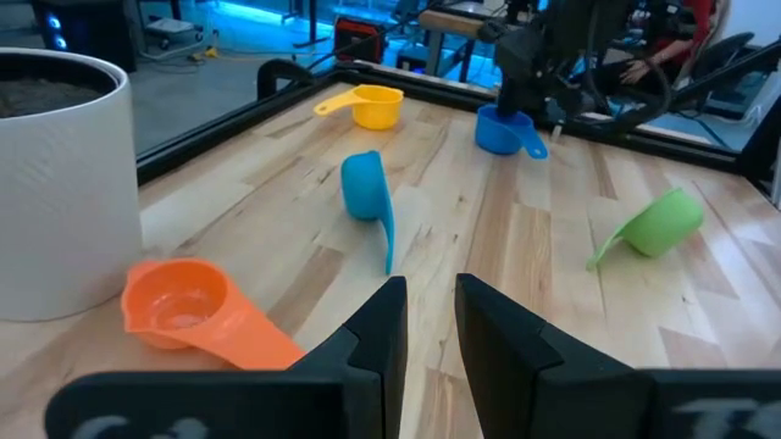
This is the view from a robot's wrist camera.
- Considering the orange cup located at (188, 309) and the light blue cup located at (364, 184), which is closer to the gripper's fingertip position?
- the orange cup
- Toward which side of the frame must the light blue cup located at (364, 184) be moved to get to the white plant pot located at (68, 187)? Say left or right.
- left
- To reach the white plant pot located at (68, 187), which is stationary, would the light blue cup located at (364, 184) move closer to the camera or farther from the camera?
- closer
